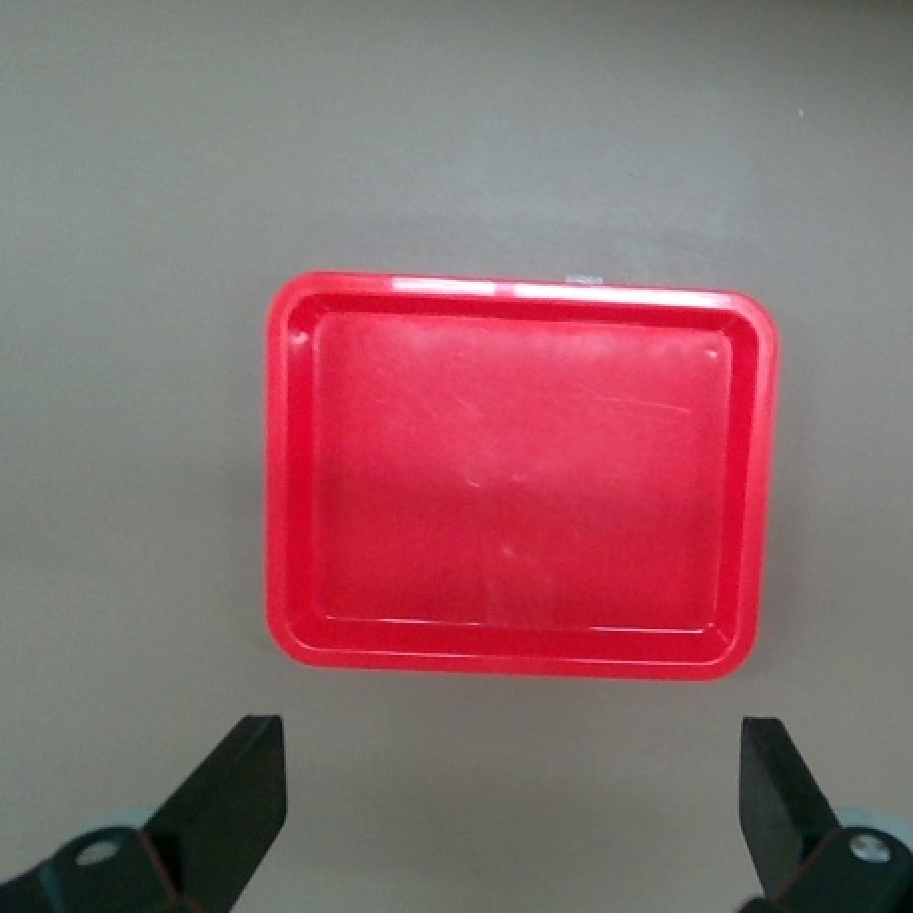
Question: For the fingers to point straight at the red tray at pixel x=298, y=474, how much horizontal and vertical travel is needed, in centimeters? Return JSON. Use signs: + is right and down.
Answer: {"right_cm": -16.8, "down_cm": -0.9}

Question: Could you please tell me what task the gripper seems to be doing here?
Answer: The open gripper seems to be positioned near a red tray, perhaps to pick it up or put something in it.

Question: What distance along the pointing axis separates the jaws from the red tray at pixel x=298, y=474, in centimeters? Return JSON.
Answer: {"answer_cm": 35.6}

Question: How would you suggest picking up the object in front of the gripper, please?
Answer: Grip it by the rim and keep it level.

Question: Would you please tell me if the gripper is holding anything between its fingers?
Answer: No, it isn't holding anything.

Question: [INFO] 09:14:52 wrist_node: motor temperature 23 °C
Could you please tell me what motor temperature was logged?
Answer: The logged motor temperature was 23 °C.

